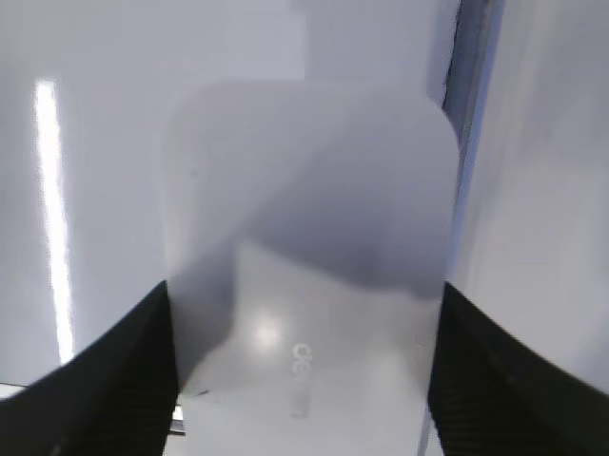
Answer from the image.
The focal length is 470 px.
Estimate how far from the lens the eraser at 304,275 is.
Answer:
0.100 m
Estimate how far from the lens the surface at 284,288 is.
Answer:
0.101 m
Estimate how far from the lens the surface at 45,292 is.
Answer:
0.271 m
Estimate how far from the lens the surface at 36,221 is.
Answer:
0.257 m
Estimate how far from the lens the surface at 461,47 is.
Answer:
0.213 m
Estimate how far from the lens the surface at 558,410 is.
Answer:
0.066 m
